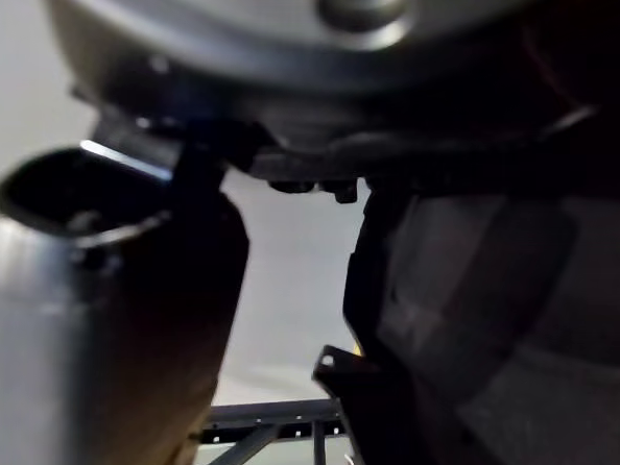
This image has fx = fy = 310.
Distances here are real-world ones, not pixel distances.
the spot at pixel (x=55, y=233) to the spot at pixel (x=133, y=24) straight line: 0.031 metres
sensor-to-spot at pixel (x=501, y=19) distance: 0.042 metres
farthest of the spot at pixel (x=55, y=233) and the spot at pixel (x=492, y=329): the spot at pixel (x=492, y=329)
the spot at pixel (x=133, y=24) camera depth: 0.047 metres
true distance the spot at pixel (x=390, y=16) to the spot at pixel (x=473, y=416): 0.077 metres
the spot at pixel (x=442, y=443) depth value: 0.070 metres
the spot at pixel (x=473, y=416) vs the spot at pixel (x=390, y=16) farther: the spot at pixel (x=473, y=416)
